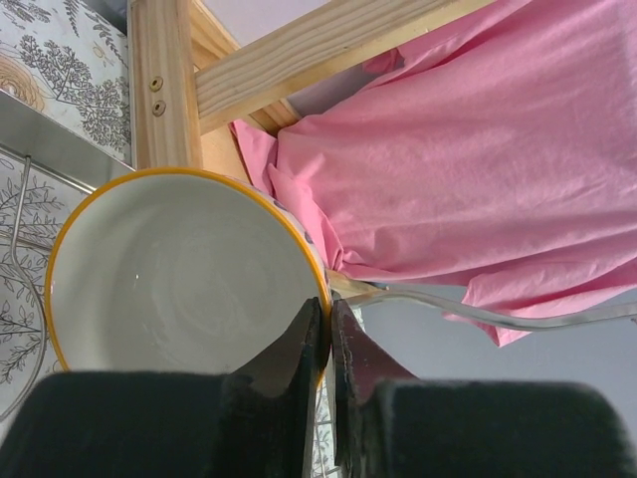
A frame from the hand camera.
<question>Which of the surface at [284, 304] and the surface at [573, 298] is at the greater distance from the camera?
Options: the surface at [284, 304] | the surface at [573, 298]</question>
<answer>the surface at [573, 298]</answer>
<question>Straight-line distance, the surface at [513, 99] to the surface at [16, 219]?
Options: 44.3 centimetres | 149.9 centimetres | 81.5 centimetres</question>
<answer>44.3 centimetres</answer>
<question>Tell me how far into the scene the surface at [57, 199] sits, measured from the camera.
Options: 5.0 centimetres | 45.9 centimetres | 10.5 centimetres | 22.0 centimetres</question>
<answer>22.0 centimetres</answer>
<question>Where along the depth axis is the surface at [513, 99], counting from the camera?
Options: 23.9 centimetres | 41.3 centimetres</question>
<answer>41.3 centimetres</answer>
<question>what depth is the surface at [438, 52] at
Options: 39.4 centimetres | 25.1 centimetres</question>
<answer>39.4 centimetres</answer>
